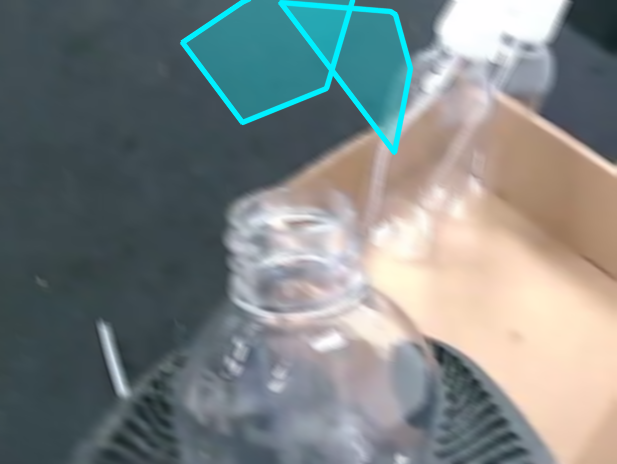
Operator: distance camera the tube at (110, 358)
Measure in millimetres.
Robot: The tube at (110, 358) has a depth from the camera of 238mm.
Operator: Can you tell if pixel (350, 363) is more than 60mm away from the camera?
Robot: yes
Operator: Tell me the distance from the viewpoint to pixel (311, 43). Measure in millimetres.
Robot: Pixel (311, 43) sits 354mm from the camera.
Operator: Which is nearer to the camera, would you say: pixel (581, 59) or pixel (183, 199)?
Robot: Comparing pixel (581, 59) and pixel (183, 199), the smaller distance from the camera belongs to pixel (183, 199).
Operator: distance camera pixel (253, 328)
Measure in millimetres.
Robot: Along the camera's viewing axis, pixel (253, 328) is 99mm out.
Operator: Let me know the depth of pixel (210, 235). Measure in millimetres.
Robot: The camera is separated from pixel (210, 235) by 275mm.
